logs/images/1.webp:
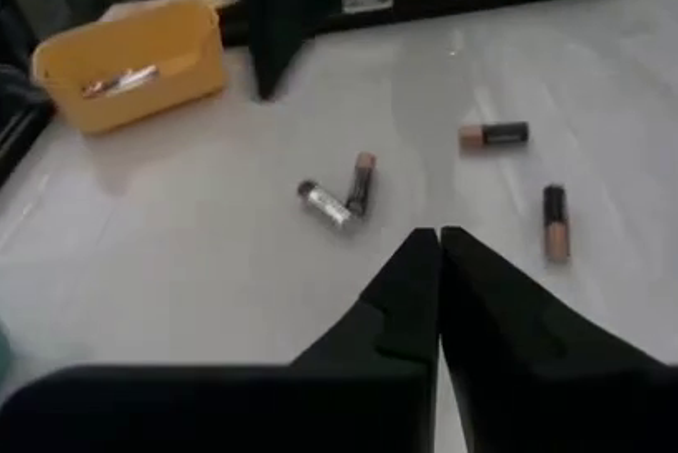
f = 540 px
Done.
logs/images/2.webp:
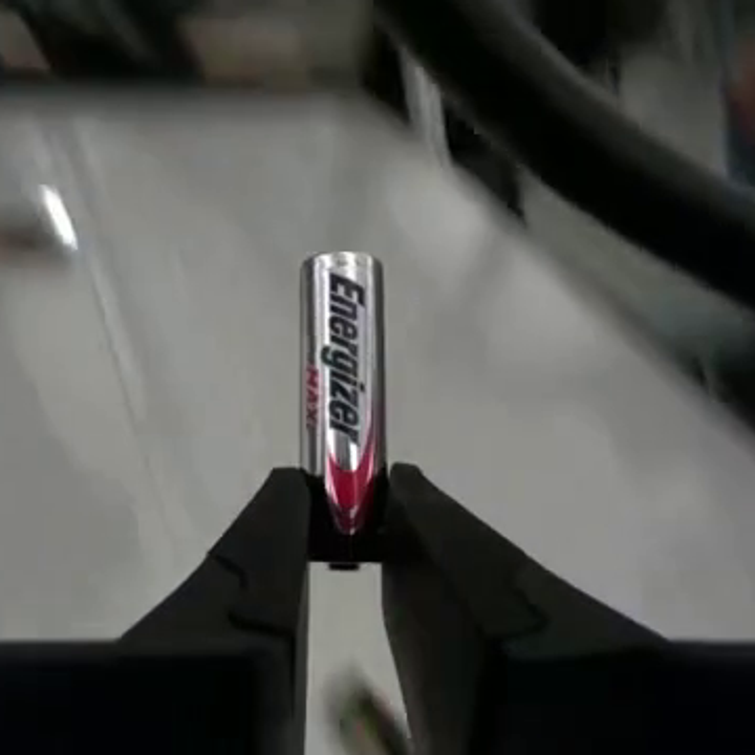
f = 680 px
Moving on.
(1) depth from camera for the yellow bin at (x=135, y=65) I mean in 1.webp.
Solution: approx. 52.4 cm
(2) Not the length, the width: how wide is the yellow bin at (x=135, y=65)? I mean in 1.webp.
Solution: approx. 14.6 cm
